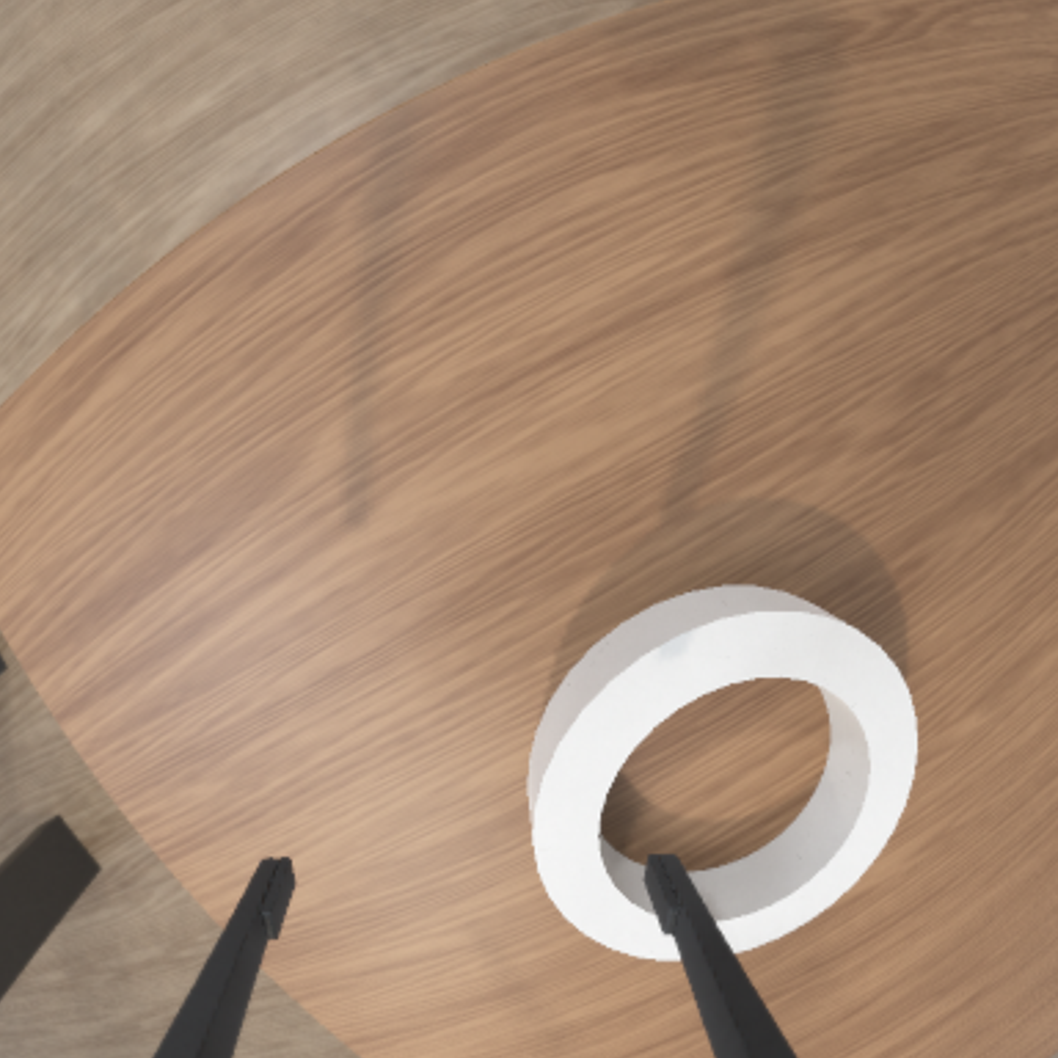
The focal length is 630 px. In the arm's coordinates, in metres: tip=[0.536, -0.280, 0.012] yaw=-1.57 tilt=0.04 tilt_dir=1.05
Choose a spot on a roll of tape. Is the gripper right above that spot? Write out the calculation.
Roll of tape: pixel (676, 670)
Going straight down, the gripper lands at: (475, 732)
Offset right in the picture ≈ 0.045 m
Offset up in the picture ≈ 0.026 m
Picture right, in the arm's axes = (cos(yaw), sin(yaw)) = (cos(-1.57), sin(-1.57)) = (0.001, -1.000)
Picture up, in the arm's axes = (-sin(yaw), cos(yaw)) = (1.000, 0.001)
Move = offset right · picture right + offset up · picture up = 0.045 · (0.001, -1.000) + 0.026 · (1.000, 0.001) = (0.026, -0.045) m
Goal = tip + move = (0.536, -0.280) + (0.026, -0.045) = (0.562, -0.325) m
Length of the move = √(0.026² + (-0.045)²) = 0.052 m
Lined up (within 0.02 m)? 0.052 ≥ 0.02, so no
